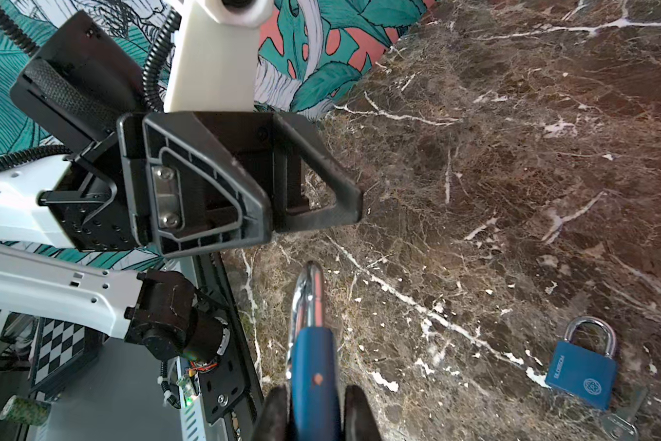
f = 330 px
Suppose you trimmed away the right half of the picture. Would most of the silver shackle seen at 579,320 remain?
no
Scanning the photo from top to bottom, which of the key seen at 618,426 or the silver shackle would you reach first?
the silver shackle
